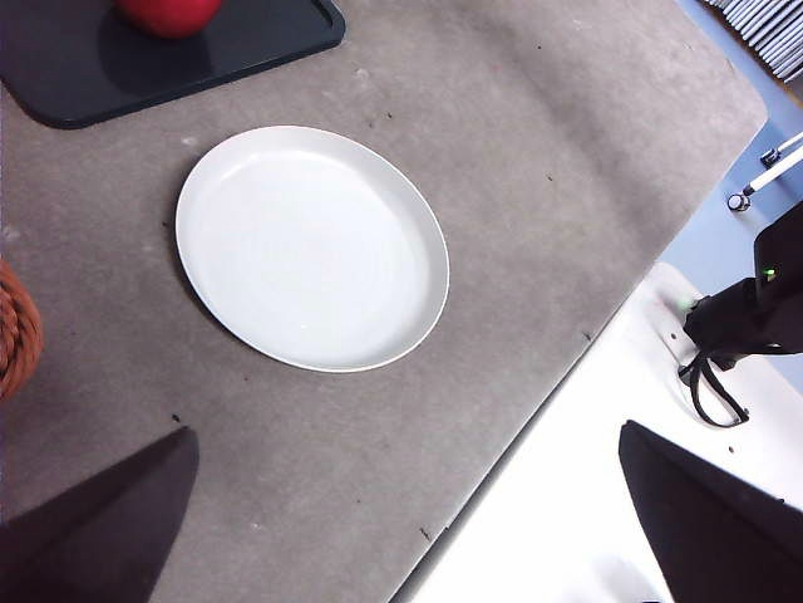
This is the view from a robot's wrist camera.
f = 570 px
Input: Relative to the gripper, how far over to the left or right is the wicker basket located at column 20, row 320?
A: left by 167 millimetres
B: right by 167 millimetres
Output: A
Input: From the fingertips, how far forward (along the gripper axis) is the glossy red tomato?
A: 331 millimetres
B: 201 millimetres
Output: A
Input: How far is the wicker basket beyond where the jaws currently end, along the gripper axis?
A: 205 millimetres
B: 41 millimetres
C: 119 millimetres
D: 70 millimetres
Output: C
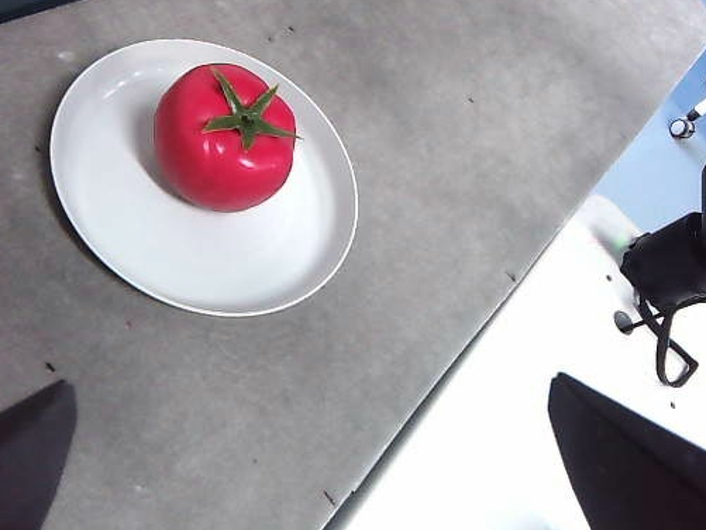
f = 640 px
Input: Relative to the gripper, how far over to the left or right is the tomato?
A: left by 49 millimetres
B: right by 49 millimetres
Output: A
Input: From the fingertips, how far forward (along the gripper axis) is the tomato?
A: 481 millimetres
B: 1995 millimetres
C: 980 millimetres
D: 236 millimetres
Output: D
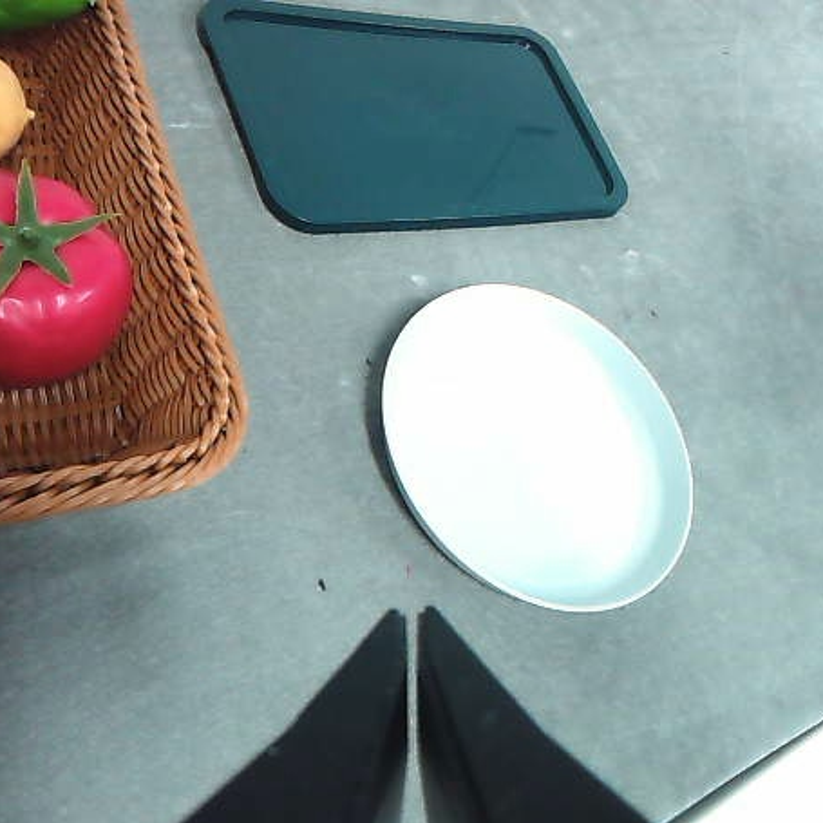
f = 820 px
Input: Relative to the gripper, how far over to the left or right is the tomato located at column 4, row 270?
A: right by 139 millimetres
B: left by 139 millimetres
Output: B
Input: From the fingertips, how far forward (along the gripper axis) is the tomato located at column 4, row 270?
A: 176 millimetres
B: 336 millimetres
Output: A
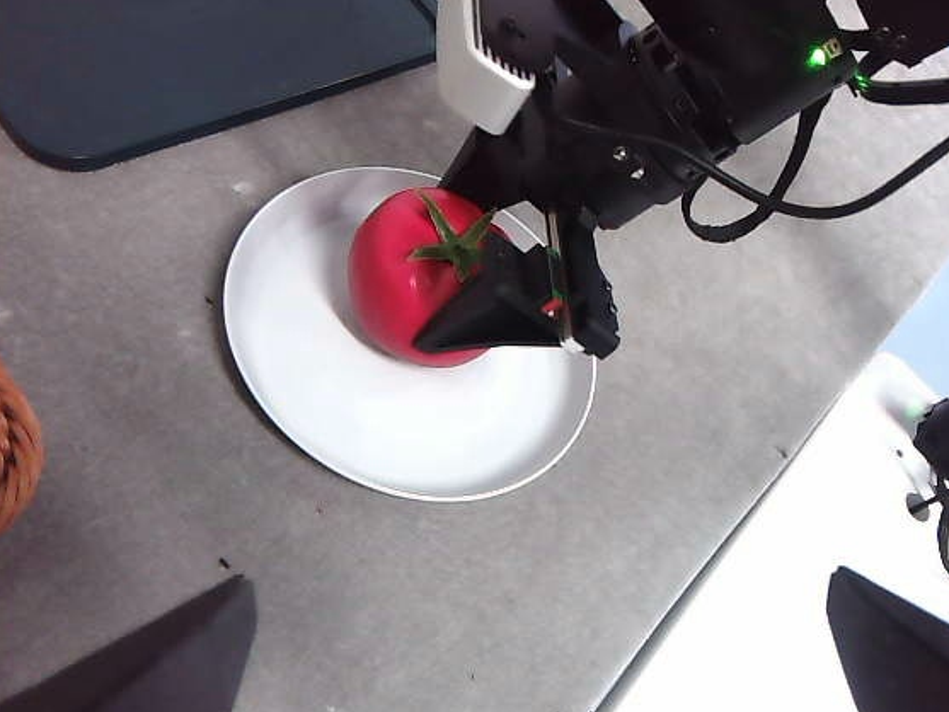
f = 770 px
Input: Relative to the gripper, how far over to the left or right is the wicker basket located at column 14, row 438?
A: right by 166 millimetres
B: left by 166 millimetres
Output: B
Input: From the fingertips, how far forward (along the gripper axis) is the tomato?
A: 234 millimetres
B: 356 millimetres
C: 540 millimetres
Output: A
